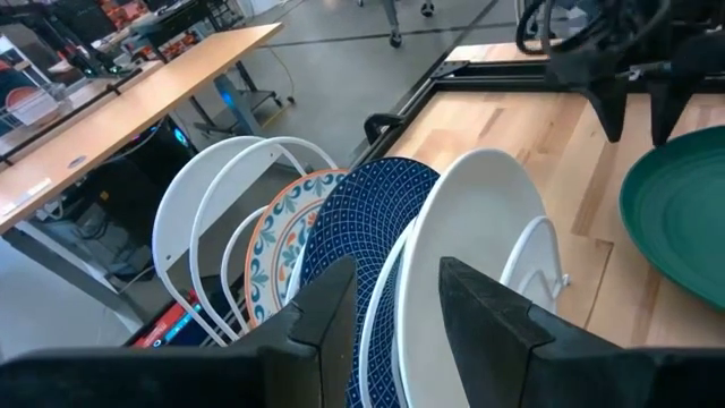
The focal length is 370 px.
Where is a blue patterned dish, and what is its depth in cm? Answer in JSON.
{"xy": [286, 222], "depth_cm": 33.1}
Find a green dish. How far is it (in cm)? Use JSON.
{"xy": [673, 186], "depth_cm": 39.0}
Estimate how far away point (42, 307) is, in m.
2.24
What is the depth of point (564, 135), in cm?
51.7
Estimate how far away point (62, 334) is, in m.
1.98
